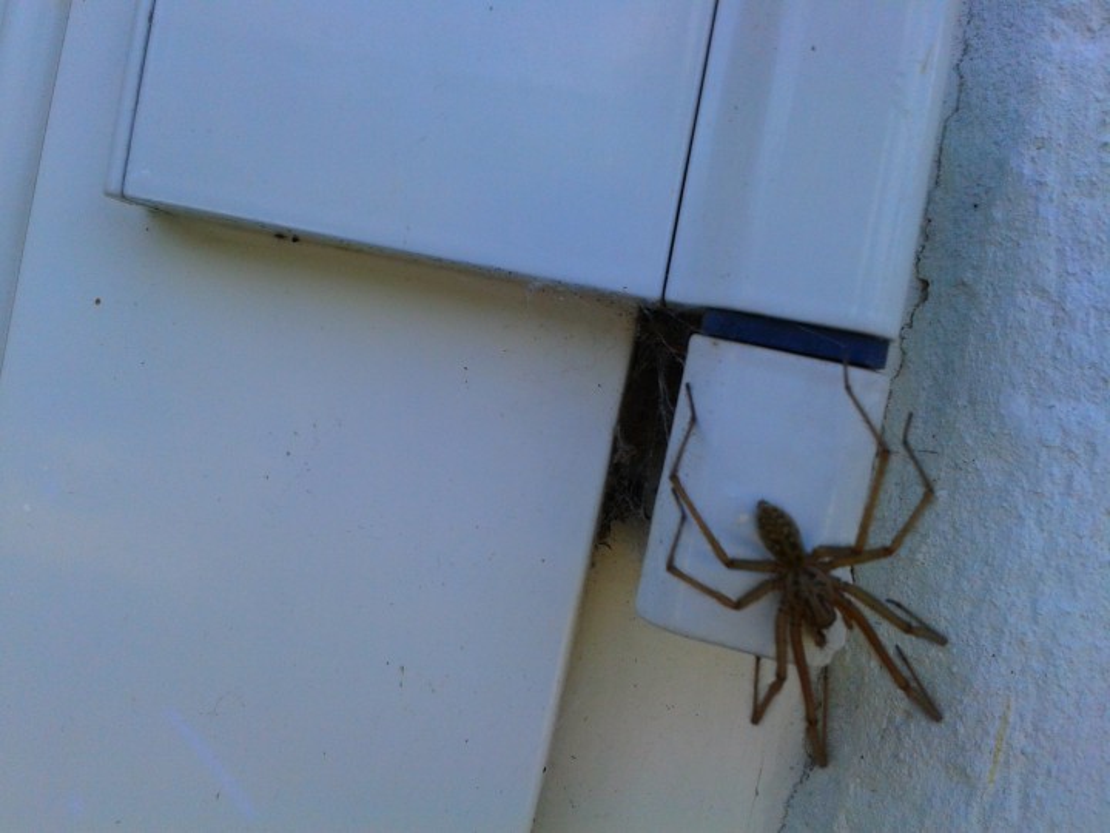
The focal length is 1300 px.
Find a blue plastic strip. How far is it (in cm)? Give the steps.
Position in the image: (797, 338)
Endpoints: (702, 320), (885, 355)
Size in pixels = √((885 - 702)² + (355 - 320)²) = 186 px
Real size ≈ 2.1 cm
Depth = focal length × real size / size in pixels = 1300 × 2.1 / 186 = 14.7 cm
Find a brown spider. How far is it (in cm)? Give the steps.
Position in the image: (814, 586)
Endpoints: (688, 386), (935, 719)
Size in pixels = √((935 - 688)² + (719 - 386)²) = 415 px
Real size ≈ 5.0 cm
Depth = focal length × real size / size in pixels = 1300 × 5.0 / 415 = 15.7 cm
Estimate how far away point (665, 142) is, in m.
0.151
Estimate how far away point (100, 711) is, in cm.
16.8
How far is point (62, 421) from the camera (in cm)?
16.7
